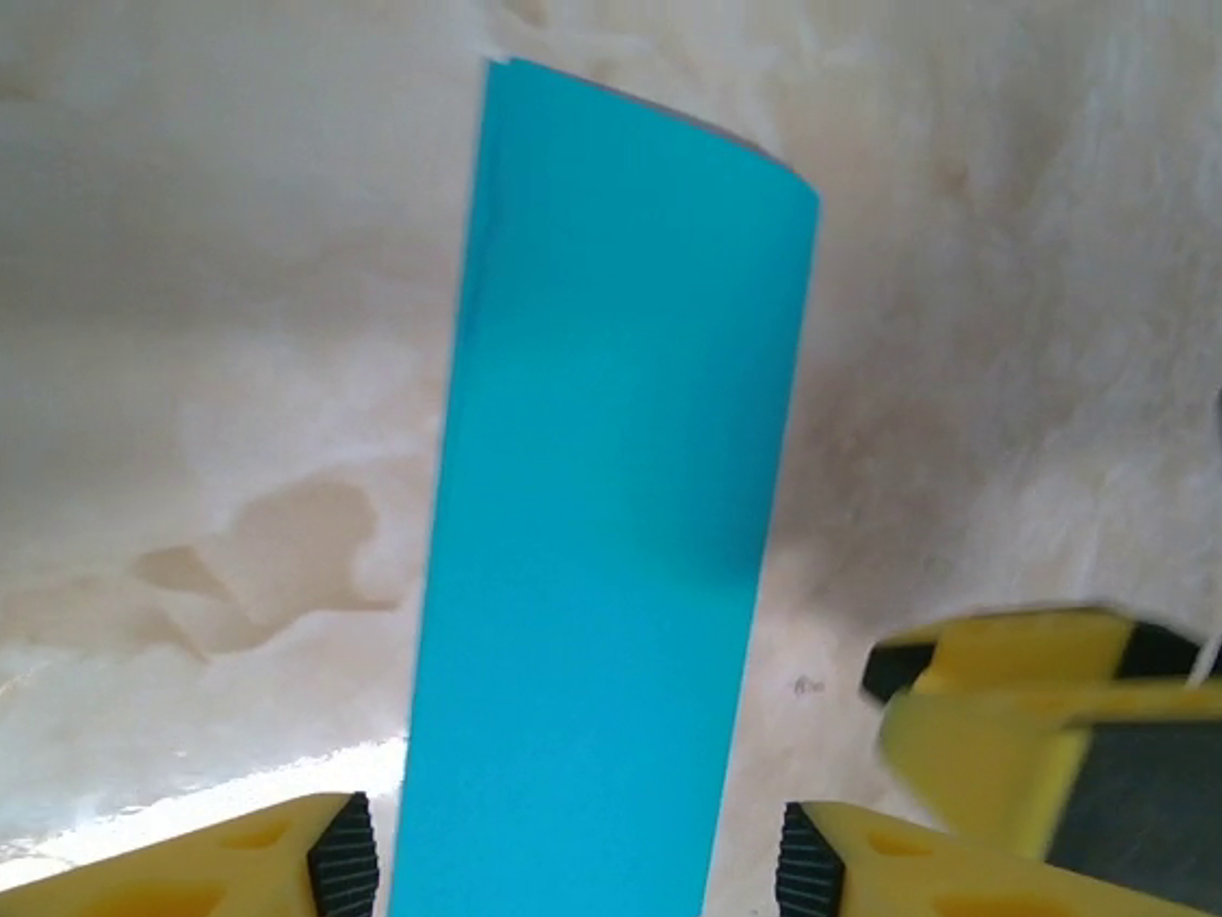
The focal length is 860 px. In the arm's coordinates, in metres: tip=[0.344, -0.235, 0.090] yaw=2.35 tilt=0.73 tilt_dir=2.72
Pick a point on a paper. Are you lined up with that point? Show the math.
Paper: at (640, 248)
Spot straight below the gripper: (303, 650)
Gap right in the image ~ 0.077 m
Gap up in the image ~ 0.073 m
Image right, in the arm's axes = (cos(yaw), sin(yaw)) = (cos(2.35), sin(2.35)) = (-0.703, 0.711)
Image up, in the arm's axes = (-sin(yaw), cos(yaw)) = (-0.711, -0.703)
Move = gap right * image right + gap up * image up = 0.077 * (-0.703, 0.711) + 0.073 * (-0.711, -0.703) = (-0.106, 0.003) m
New position = tip + move = (0.344, -0.235) + (-0.106, 0.003) = (0.238, -0.232) m
Distance to move = sqrt((-0.106)**2 + 0.003**2) = 0.106 m
Lined up (within 0.02 m)? 0.106 >= 0.02, so no
